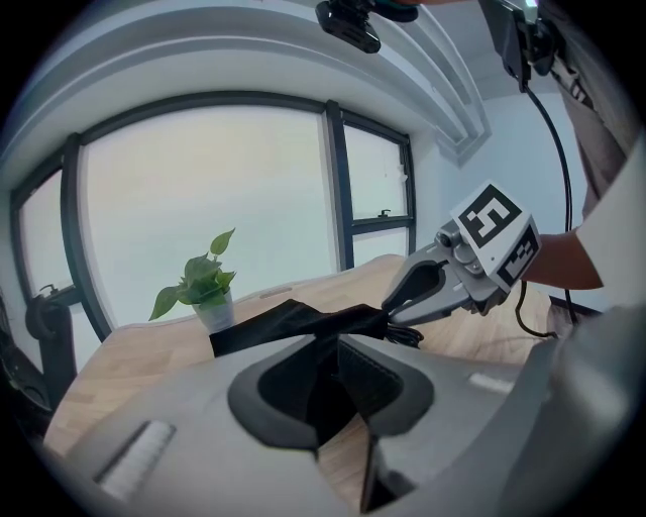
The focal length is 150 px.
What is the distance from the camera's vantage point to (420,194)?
124.6 cm

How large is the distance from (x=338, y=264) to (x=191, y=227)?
929 mm

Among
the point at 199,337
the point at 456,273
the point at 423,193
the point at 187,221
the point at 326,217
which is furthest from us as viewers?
the point at 423,193

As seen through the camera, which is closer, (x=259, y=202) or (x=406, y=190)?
(x=259, y=202)

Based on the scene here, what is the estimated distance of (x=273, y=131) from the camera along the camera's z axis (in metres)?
0.705

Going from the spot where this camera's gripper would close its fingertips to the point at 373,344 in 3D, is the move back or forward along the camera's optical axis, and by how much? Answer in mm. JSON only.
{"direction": "back", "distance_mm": 29}

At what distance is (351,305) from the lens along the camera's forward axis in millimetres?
408

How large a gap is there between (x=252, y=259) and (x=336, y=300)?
0.594 metres

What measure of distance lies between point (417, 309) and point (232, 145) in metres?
1.016

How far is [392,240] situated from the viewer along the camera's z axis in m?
1.314

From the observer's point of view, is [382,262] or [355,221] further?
[355,221]

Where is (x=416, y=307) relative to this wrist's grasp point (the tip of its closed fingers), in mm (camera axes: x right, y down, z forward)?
(98, 0, 46)

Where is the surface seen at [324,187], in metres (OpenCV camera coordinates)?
(0.000, -0.483, 0.942)

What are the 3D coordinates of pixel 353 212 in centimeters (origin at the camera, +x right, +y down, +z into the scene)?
(20.9, -34.5, 104.9)

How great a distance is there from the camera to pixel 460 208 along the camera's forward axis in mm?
130

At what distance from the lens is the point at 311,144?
0.832 m

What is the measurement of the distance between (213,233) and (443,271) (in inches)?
35.85

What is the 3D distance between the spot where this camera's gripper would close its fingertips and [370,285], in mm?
432

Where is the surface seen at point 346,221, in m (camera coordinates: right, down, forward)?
(0.145, -0.255, 0.966)

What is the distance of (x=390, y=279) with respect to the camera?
543 mm

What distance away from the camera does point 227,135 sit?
1.958ft

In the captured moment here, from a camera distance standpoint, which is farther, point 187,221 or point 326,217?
point 326,217

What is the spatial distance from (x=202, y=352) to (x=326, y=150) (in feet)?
3.755

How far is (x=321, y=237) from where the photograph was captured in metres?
1.007

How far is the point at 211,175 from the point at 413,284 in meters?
0.948

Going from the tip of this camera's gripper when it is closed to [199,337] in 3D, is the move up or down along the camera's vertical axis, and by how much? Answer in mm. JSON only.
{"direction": "down", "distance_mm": 144}

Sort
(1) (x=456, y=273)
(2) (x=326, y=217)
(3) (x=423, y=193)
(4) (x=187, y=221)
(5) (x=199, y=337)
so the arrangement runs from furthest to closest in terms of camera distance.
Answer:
(3) (x=423, y=193)
(2) (x=326, y=217)
(4) (x=187, y=221)
(5) (x=199, y=337)
(1) (x=456, y=273)
